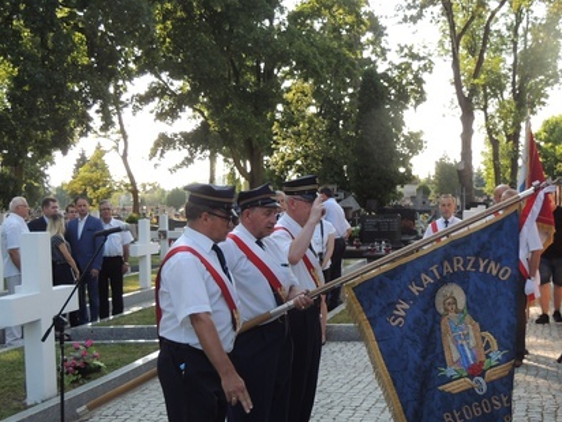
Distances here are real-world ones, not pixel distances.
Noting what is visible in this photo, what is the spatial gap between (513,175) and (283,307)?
46.1m

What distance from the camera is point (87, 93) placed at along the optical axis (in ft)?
82.6

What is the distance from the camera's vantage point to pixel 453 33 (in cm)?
3024

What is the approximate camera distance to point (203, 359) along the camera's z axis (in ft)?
16.3

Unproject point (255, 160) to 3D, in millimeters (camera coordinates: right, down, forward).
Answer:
(-1183, -2364, 42181)

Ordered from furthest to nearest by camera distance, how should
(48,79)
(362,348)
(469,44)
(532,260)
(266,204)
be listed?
(469,44) → (48,79) → (362,348) → (532,260) → (266,204)

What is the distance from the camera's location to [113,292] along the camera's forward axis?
51.4 feet

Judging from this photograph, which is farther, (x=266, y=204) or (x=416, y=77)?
(x=416, y=77)

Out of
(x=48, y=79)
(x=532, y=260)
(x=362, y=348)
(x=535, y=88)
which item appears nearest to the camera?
(x=532, y=260)

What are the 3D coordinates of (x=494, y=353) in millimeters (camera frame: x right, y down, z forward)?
(1309, 869, 5422)

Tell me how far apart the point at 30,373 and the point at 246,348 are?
3.67 m

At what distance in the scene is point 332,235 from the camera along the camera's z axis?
1220 cm

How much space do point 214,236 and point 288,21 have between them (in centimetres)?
3675

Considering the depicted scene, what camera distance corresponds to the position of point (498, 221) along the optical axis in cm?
554

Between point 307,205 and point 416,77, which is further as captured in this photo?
point 416,77

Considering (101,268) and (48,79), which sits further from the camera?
(48,79)

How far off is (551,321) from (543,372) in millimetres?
4149

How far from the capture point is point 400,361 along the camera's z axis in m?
5.42

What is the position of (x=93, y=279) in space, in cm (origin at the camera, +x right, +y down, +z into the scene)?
(-301, 110, 1437)

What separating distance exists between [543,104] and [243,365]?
4626 centimetres

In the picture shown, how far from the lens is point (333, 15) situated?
4364 cm

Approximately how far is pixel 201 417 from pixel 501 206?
2.14m

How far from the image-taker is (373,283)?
17.9ft
